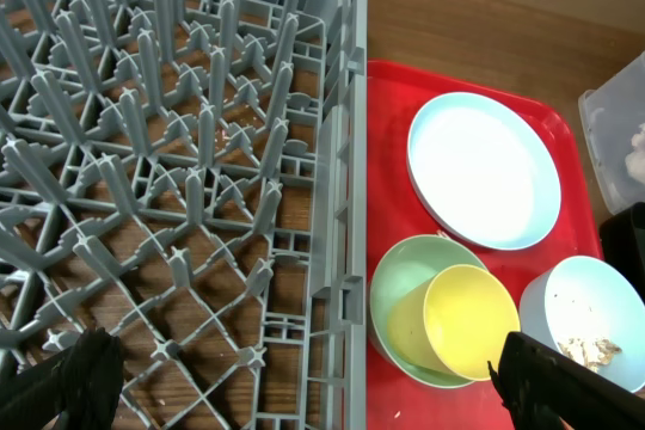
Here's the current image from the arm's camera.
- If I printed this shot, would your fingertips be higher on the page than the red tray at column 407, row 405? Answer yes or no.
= Yes.
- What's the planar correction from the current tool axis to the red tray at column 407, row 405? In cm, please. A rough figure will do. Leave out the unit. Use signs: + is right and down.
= 8, 21
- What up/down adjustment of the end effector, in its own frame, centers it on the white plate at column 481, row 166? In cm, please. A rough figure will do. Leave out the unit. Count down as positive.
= 7
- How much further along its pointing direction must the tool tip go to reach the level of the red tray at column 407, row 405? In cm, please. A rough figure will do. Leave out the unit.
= 15
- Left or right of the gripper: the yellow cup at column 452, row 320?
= right
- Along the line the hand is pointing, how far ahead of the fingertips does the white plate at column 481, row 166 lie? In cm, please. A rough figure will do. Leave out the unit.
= 34
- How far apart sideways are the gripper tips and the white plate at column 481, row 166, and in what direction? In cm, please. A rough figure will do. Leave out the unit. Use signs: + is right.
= 19
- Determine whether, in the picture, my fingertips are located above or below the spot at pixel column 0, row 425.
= Above.
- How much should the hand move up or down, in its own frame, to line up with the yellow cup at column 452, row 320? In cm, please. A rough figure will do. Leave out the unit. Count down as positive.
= 15
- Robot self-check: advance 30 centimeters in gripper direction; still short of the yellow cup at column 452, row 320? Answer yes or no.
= No.
